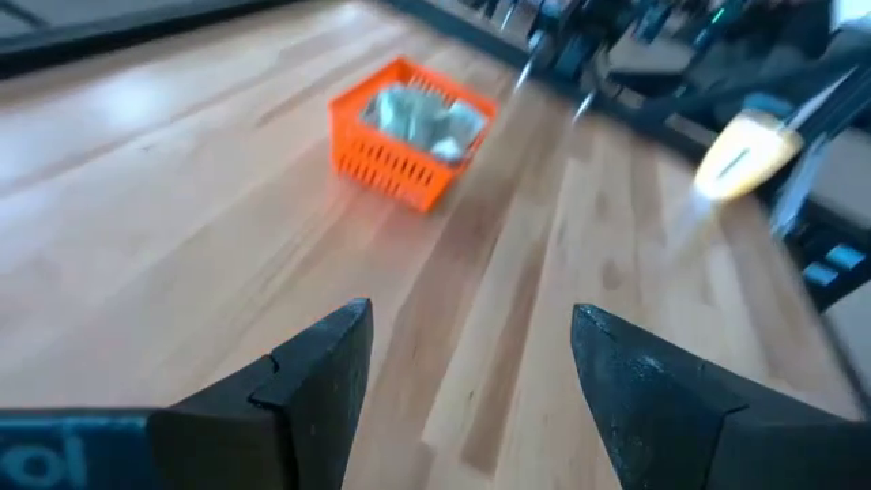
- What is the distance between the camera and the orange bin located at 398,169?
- 34.6 centimetres
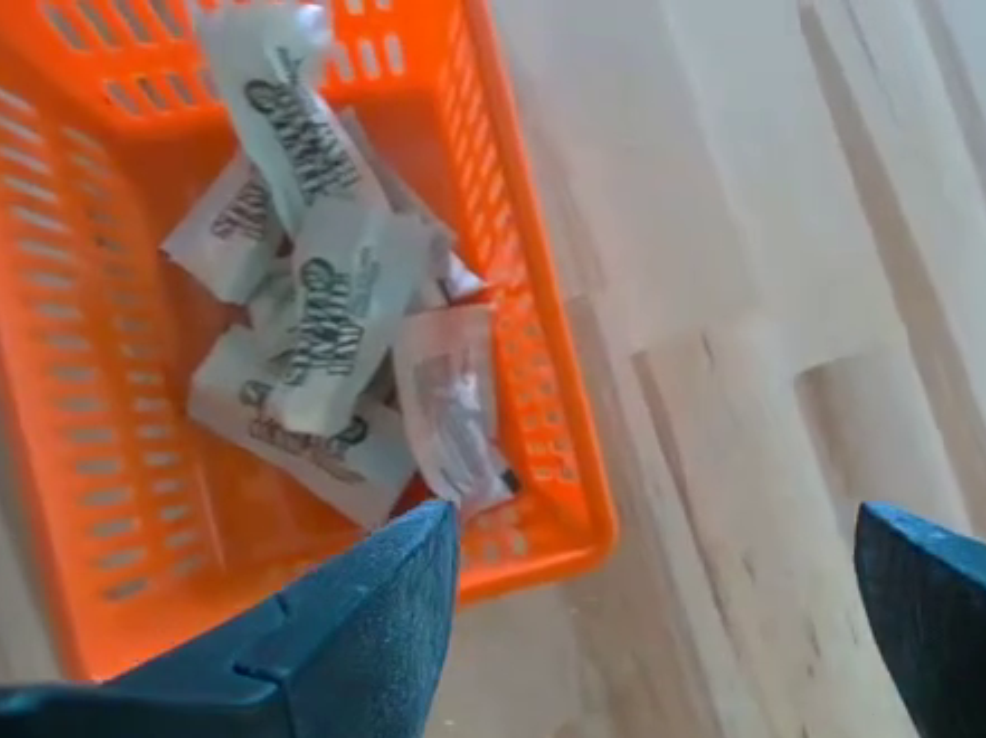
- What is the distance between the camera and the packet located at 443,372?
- 19.6 centimetres
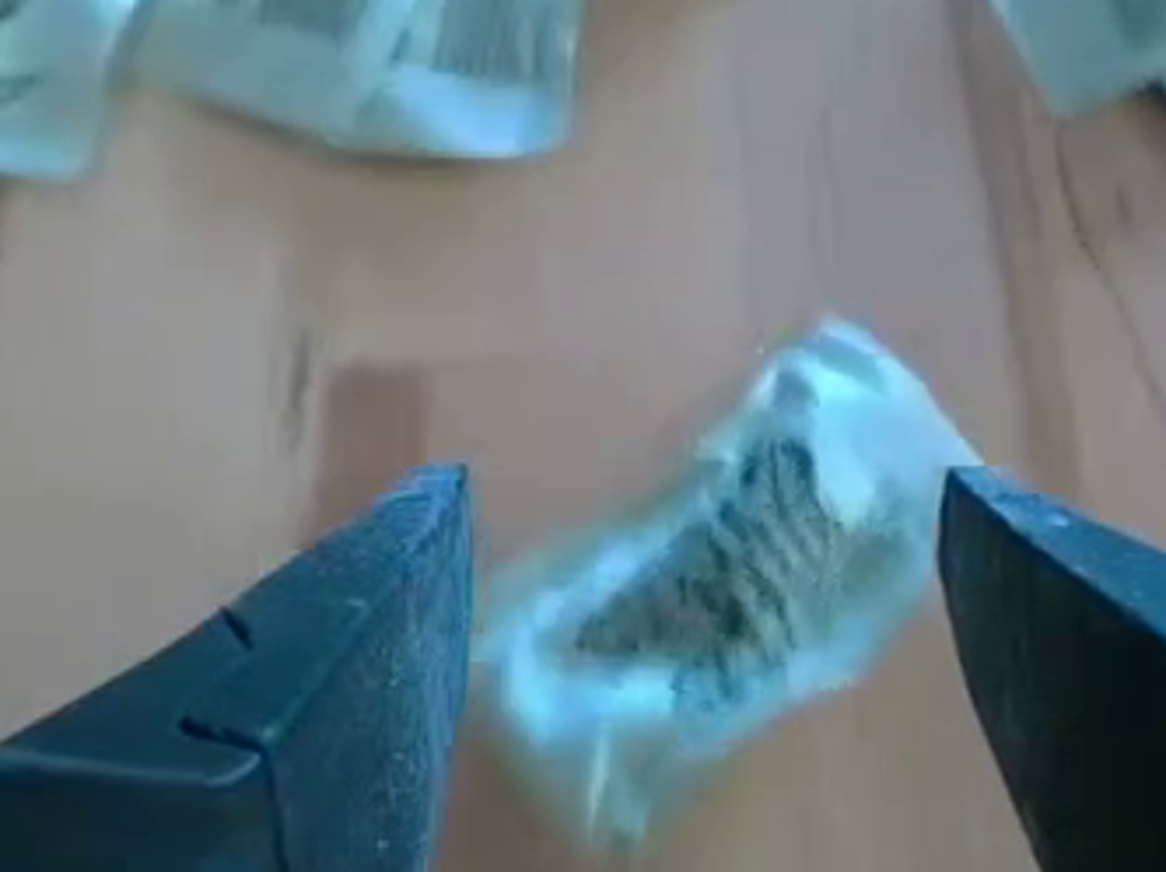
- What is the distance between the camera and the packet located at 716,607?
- 12.4 centimetres
